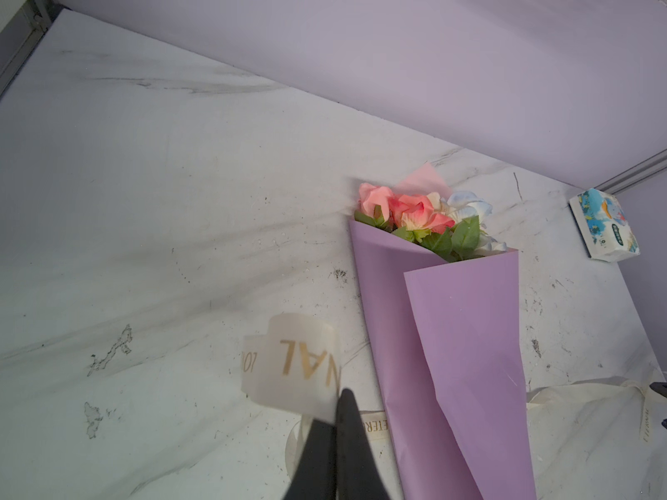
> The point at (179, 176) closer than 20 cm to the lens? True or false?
False.
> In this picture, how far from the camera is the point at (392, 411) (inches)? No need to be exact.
13 in.
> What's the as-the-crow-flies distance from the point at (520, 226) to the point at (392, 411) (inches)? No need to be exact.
17 in.
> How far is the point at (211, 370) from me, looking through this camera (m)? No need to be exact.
0.30 m.
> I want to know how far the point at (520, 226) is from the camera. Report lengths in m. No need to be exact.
0.56 m.
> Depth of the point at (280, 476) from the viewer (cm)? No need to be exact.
28 cm.
